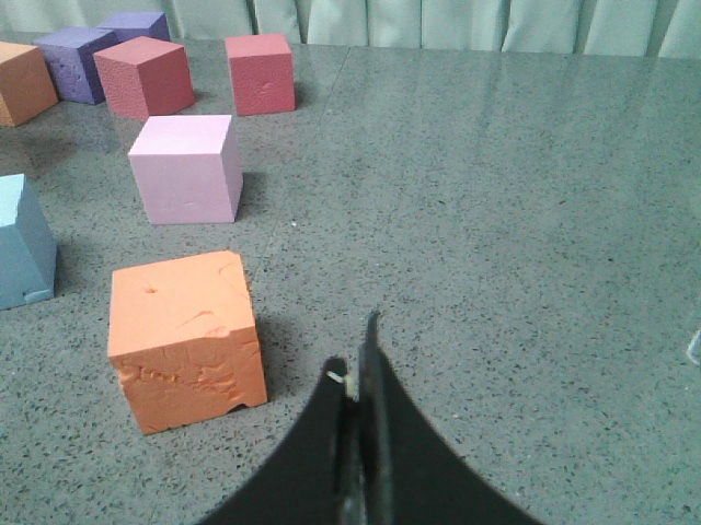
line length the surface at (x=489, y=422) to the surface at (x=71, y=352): 23 cm
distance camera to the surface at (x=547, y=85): 61 cm
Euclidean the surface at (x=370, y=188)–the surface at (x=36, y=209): 24 cm
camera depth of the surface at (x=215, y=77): 63 cm
